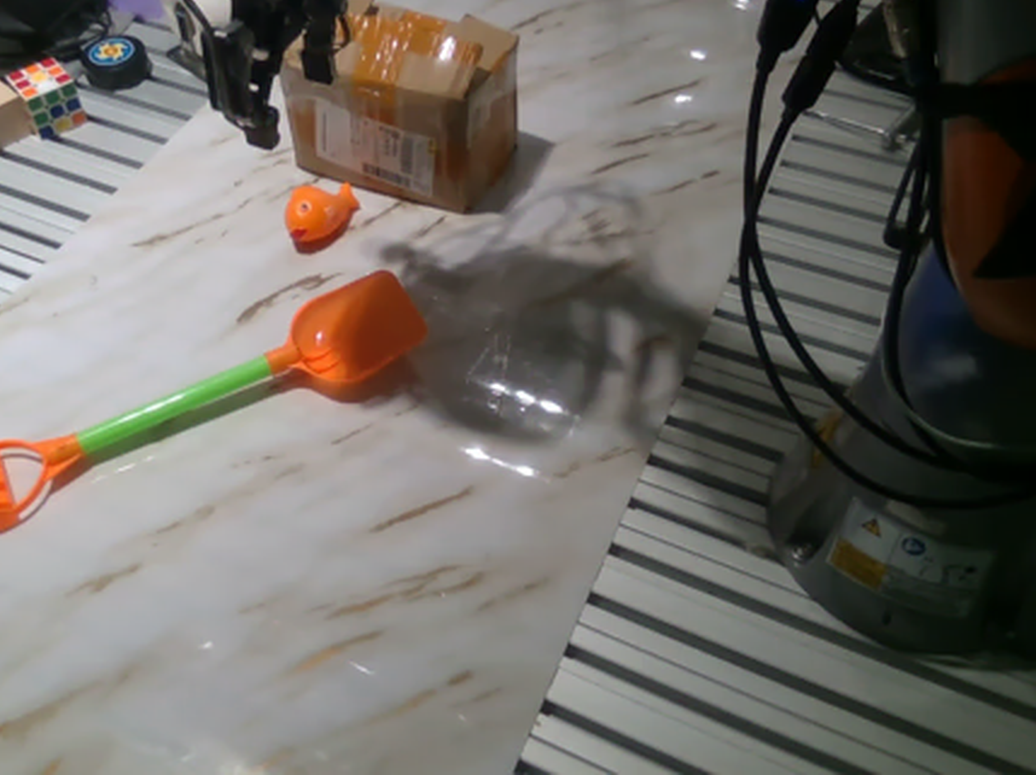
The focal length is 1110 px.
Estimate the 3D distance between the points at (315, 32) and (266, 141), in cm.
9.8
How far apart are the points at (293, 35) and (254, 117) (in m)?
0.065
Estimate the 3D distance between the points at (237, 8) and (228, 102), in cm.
6.3
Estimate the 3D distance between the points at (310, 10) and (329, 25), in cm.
4.5
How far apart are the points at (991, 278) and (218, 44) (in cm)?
48.4
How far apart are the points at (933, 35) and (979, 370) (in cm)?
16.5
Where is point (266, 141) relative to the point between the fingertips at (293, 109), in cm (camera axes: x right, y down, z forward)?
-1.5, 3.0, -3.6
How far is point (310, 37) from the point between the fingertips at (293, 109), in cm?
5.6
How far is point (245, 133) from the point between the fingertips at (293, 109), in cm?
5.7
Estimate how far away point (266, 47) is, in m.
0.767
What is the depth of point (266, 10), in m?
0.750
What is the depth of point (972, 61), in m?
0.483
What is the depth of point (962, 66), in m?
0.487
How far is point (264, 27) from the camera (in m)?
0.753
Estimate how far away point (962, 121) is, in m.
0.494
